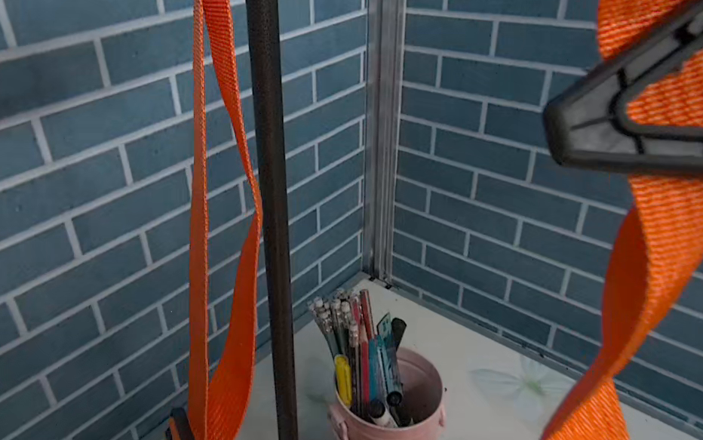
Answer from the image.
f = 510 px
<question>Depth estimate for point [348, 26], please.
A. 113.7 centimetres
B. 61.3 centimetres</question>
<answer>B. 61.3 centimetres</answer>
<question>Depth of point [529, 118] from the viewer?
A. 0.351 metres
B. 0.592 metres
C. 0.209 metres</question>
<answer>B. 0.592 metres</answer>
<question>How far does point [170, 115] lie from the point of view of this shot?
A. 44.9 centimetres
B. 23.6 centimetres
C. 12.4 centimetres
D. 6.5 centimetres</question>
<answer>A. 44.9 centimetres</answer>
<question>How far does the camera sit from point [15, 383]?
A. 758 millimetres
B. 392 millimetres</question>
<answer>B. 392 millimetres</answer>
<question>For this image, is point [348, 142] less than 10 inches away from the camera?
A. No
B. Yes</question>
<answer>A. No</answer>
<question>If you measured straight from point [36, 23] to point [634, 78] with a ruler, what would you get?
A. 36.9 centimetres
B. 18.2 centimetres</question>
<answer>A. 36.9 centimetres</answer>
